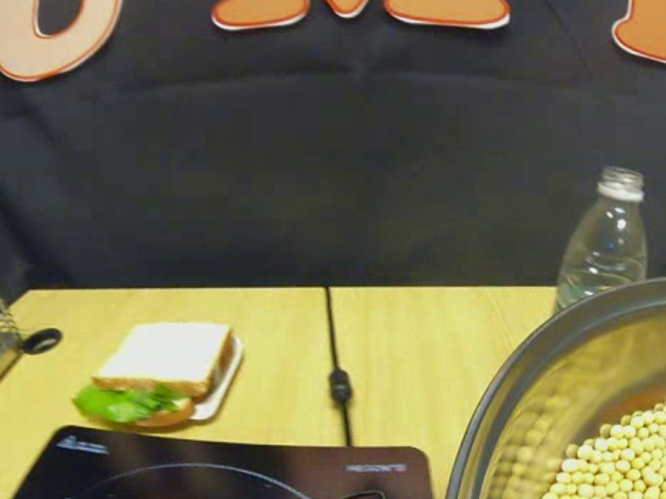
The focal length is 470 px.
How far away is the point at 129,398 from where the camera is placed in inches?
13.33

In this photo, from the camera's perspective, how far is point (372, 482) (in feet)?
0.782

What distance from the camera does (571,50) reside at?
43.6cm

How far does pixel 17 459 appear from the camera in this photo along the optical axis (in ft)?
0.948

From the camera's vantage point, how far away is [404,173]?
0.549m

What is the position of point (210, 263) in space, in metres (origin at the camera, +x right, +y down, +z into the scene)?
(-0.177, 0.019, 0.640)

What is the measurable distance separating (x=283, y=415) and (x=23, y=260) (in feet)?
2.059

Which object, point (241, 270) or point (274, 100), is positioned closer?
point (274, 100)

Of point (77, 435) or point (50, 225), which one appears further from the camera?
point (50, 225)

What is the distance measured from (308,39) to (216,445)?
1.587 ft

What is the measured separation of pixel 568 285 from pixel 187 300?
0.459m

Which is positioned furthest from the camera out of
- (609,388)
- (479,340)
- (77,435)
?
(479,340)

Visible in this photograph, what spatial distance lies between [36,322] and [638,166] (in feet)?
2.677

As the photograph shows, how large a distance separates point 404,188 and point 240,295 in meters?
0.260

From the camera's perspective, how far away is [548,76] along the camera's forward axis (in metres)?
0.459

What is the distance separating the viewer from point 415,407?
36.0 cm

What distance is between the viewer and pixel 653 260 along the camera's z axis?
49.9 centimetres

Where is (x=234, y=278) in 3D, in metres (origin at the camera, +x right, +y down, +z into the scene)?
(-0.143, 0.046, 0.648)

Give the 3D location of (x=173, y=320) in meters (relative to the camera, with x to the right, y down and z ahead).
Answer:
(-0.196, 0.092, 0.524)

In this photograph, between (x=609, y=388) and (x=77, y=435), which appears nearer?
(x=609, y=388)

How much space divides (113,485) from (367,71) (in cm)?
52.1

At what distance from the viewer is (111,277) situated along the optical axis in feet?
2.218

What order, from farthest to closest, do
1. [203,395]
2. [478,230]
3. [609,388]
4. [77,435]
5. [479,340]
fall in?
[478,230]
[479,340]
[203,395]
[77,435]
[609,388]
